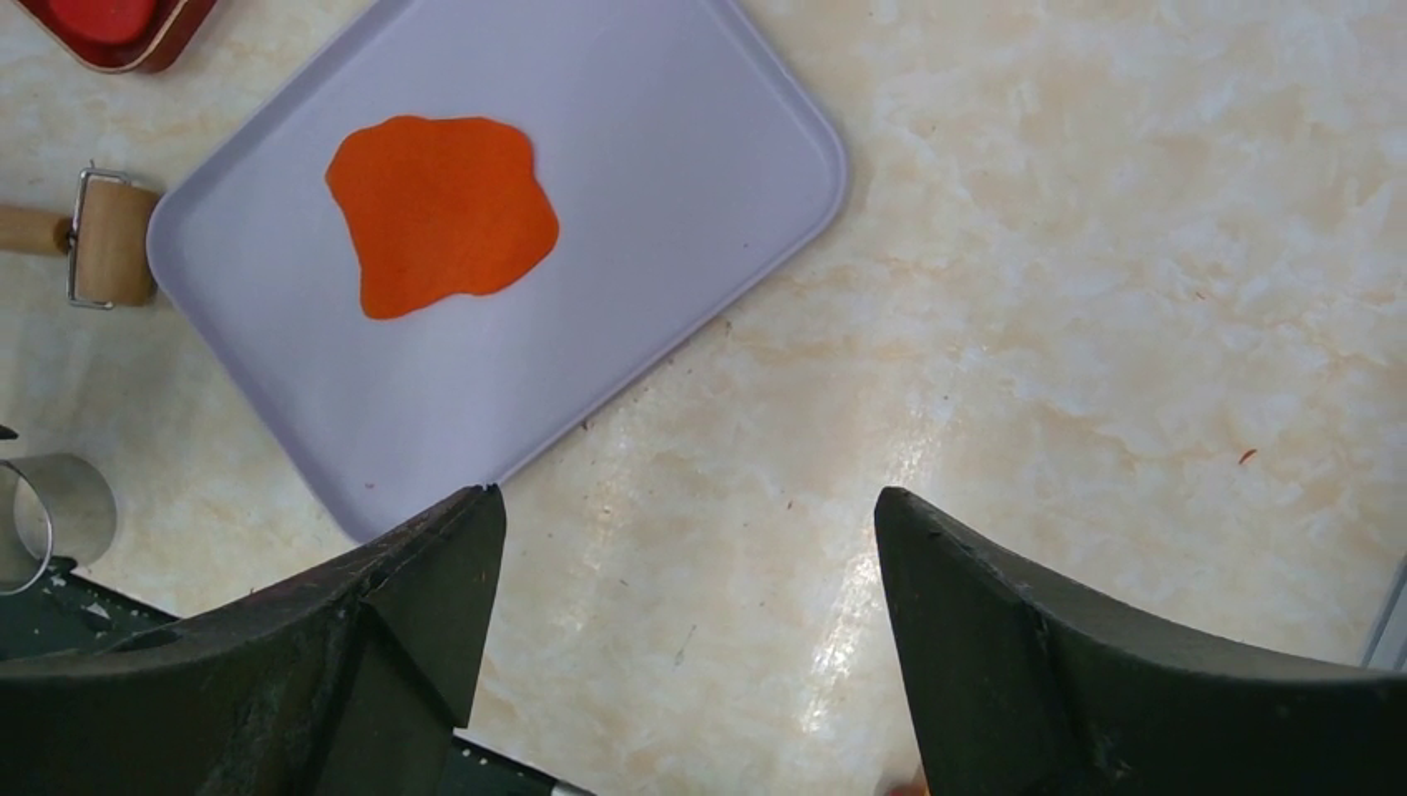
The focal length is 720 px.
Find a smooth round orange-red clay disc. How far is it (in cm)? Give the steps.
Position in the image: (432, 181)
Edges: (350, 231), (536, 179)
Size in the image = √((536 − 350)² + (231 − 179)²) = 193 px
Real size ≈ 10.0 cm
Depth = focal length × real size / size in the image = 720 × 10.0 / 193 = 37.3 cm
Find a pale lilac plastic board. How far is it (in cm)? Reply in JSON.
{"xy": [412, 405], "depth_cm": 36.2}
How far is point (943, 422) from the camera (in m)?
0.332
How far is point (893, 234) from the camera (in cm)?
32.9
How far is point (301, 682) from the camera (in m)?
0.075
